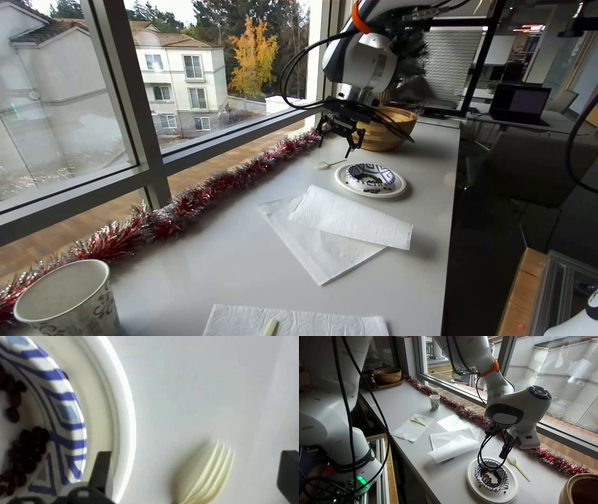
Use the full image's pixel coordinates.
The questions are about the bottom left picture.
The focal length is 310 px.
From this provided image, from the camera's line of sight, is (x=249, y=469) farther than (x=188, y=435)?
Yes

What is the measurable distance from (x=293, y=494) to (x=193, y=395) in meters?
0.113

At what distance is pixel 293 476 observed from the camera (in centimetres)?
14.8

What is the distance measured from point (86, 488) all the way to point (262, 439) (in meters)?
0.195

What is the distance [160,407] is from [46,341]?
0.094 meters

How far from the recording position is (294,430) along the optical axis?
10.93 inches

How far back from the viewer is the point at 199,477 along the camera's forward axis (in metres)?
0.259

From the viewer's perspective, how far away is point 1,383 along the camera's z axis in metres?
0.194

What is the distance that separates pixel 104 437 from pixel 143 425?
3.5cm

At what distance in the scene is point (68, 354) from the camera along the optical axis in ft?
0.653

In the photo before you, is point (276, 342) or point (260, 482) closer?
point (276, 342)

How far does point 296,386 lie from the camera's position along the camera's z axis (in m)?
0.266

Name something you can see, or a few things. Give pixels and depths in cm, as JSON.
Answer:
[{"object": "pale yellow fork", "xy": [204, 475], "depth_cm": 26.0}, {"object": "white plate", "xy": [124, 412], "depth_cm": 21.3}]

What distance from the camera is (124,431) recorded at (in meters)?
0.215

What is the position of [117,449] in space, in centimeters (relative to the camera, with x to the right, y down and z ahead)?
(-2.3, 2.1, 21.7)

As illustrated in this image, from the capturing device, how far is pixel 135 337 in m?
0.217

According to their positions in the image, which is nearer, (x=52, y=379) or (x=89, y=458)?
(x=52, y=379)

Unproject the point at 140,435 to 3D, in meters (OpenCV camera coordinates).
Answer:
(-0.007, 0.012, 0.238)
